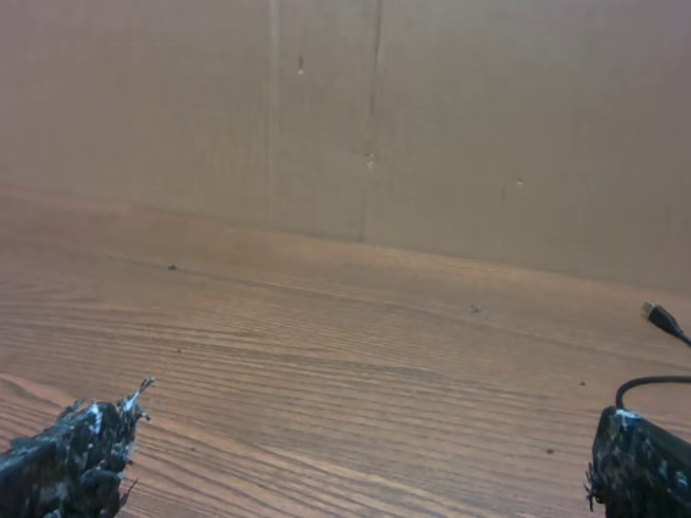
- Give me the range from the camera to the spot at pixel (125, 104).
- 27.7 in
- Which of the spot at pixel (552, 485) and the spot at pixel (190, 125) is at the greater distance from the camera?
- The spot at pixel (190, 125)
- Tell me if the spot at pixel (675, 183) is farther away than the spot at pixel (317, 190). Write 1 for yes and 0 for no.
- 0
- Estimate how far from the lens the spot at pixel (252, 193) is.
- 27.3 in
- What distance separates the spot at pixel (187, 481) from the camera?
- 11.9 in
